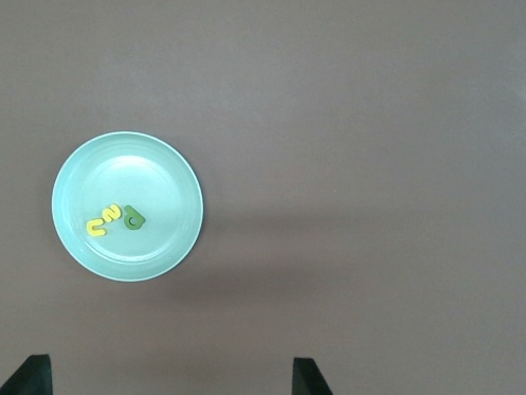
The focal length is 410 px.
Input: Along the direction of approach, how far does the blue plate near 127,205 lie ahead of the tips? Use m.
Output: Approximately 0.400 metres
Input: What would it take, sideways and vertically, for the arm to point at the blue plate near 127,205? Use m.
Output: 0.089 metres left and 0.031 metres up
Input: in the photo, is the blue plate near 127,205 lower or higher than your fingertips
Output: Higher
